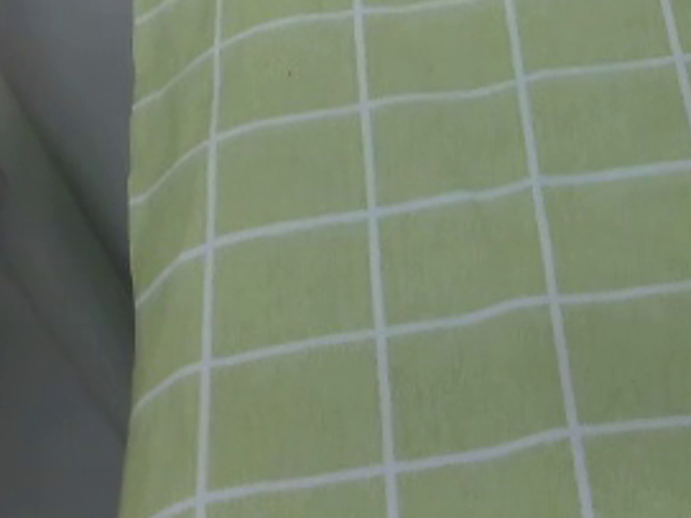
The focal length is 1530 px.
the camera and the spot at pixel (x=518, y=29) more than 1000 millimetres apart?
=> no
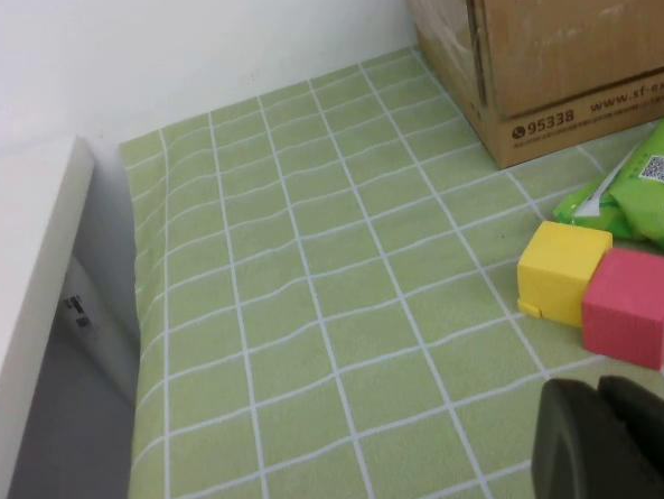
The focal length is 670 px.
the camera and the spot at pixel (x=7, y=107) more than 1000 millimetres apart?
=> no
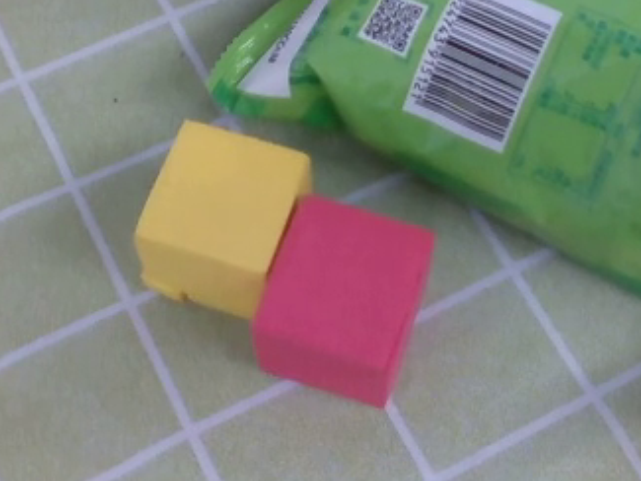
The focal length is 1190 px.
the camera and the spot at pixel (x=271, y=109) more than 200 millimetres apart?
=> yes
